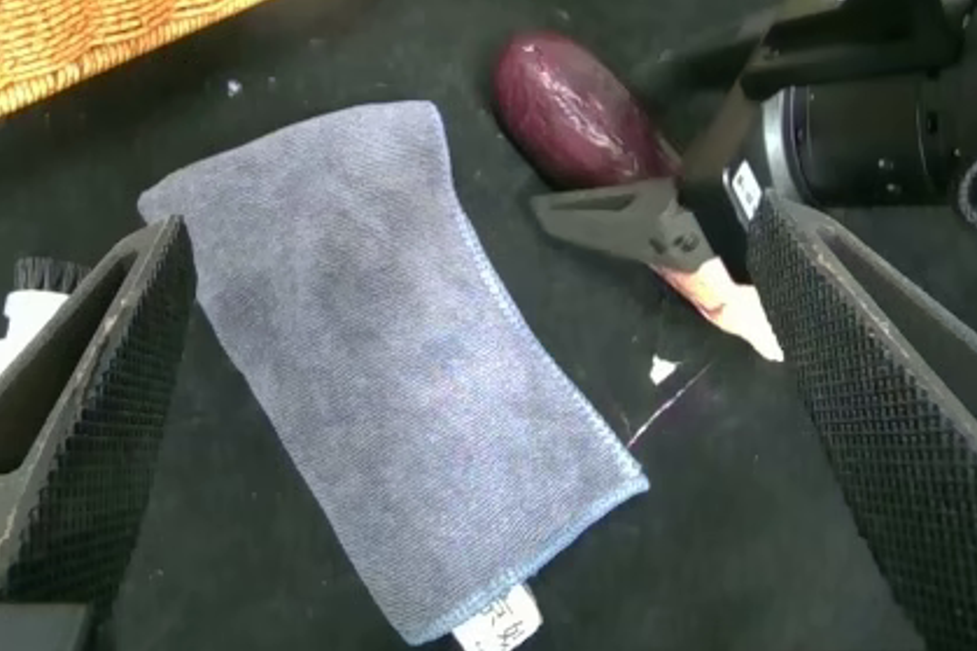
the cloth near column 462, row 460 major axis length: 16.7 cm.
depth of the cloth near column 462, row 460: 24.4 cm.
